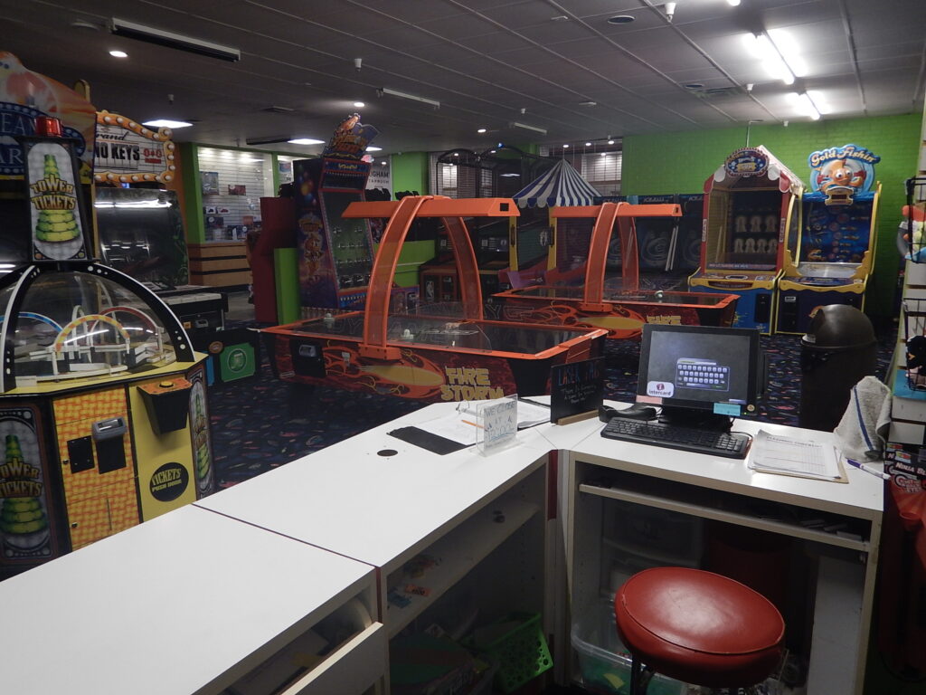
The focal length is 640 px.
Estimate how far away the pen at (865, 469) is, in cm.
188.4
